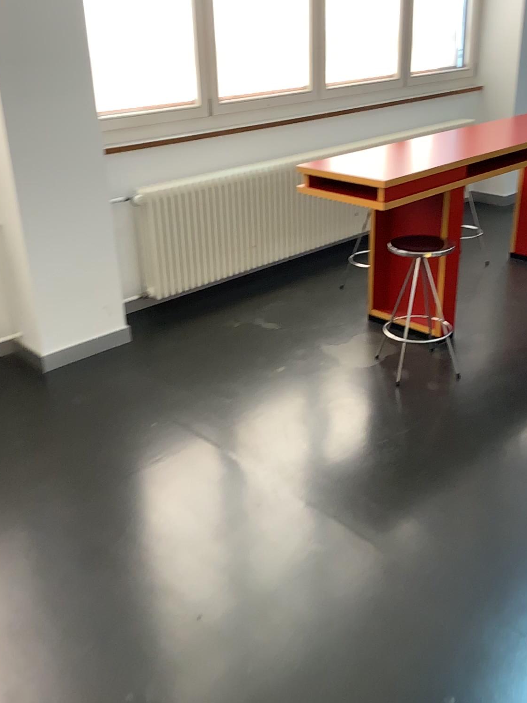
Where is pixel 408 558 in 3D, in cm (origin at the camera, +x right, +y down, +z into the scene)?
(44, 62, 226)

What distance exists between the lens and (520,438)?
9.27 feet

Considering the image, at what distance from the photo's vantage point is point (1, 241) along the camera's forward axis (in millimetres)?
3442

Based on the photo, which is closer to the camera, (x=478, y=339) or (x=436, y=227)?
(x=436, y=227)

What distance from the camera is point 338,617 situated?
6.75 feet

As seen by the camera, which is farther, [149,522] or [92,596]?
[149,522]

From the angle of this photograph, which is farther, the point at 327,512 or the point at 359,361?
the point at 359,361

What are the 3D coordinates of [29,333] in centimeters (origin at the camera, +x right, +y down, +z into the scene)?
(-109, -9, 352)

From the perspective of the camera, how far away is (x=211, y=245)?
13.9ft

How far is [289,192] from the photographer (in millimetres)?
4445

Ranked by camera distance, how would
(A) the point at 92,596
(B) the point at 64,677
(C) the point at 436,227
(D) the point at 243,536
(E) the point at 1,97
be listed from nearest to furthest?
(B) the point at 64,677, (A) the point at 92,596, (D) the point at 243,536, (E) the point at 1,97, (C) the point at 436,227

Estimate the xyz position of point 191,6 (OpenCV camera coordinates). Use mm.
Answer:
(-391, -1855, 3953)

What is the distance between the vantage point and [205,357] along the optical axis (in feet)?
11.8

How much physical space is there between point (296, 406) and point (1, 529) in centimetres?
125

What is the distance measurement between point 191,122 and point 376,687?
123 inches

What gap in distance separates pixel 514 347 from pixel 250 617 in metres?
2.07

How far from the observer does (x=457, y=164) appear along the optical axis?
333 centimetres

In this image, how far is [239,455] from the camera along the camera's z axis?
2818 mm

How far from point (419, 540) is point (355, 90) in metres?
3.45

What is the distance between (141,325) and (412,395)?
4.98ft

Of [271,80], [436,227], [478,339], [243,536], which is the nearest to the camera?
[243,536]

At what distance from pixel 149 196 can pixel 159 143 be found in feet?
1.08

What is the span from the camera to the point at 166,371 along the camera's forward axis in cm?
348
